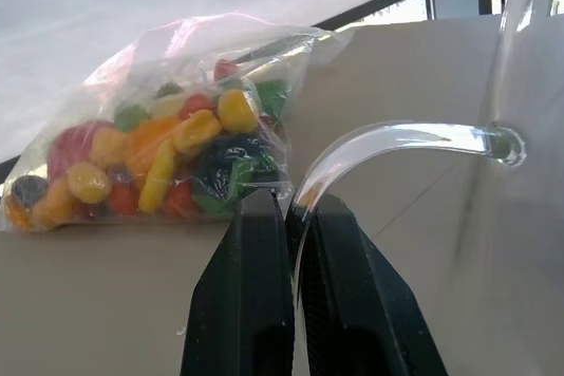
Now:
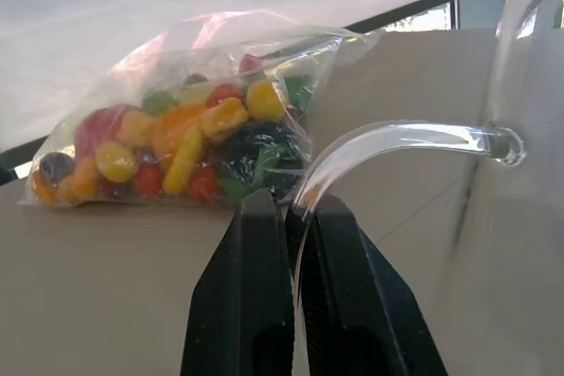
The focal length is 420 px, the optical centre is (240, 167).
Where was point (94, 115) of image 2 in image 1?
[65, 134]
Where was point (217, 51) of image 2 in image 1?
[189, 59]
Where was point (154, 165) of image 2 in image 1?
[128, 184]
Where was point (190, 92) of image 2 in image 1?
[162, 105]
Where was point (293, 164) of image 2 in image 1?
[268, 176]
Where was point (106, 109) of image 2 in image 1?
[76, 127]
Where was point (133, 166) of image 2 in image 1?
[106, 186]
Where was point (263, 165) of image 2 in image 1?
[237, 179]
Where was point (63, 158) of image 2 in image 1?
[35, 182]
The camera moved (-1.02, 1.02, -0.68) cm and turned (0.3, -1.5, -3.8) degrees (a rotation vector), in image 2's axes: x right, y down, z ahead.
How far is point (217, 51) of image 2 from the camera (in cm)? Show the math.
Match in image 1: (189, 59)
Lens distortion: small
With the camera's turn undone = (189, 59) rotated by (-0.3, 1.5, 3.8) degrees = (207, 59)
Shift in x = 207 − 217 = -10 px
Pixels from centre = 207 − 240 = -33 px
Depth = (focal length × move right − pixels from centre × move ahead) ÷ shift = (420 × (-1.02) − (-33) × (-0.68)) ÷ (-10) = (-428.4 − 22.44) ÷ (-10) = -450.84 ÷ (-10) = 45.1 cm
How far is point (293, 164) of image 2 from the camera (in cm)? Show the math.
Match in image 1: (268, 176)
Lens distortion: small
With the camera's turn undone = (268, 176) rotated by (-0.3, 1.5, 3.8) degrees = (278, 180)
Shift in y = 180 − 164 = 16 px
Pixels from centre = 180 − 167 = 13 px
Depth = (focal length × move down − pixels from centre × move ahead) ÷ shift = (420 × 1.02 − 13 × (-0.68)) ÷ 16 = (428.4 − (-8.84)) ÷ 16 = 437.24 ÷ 16 = 27.3 cm
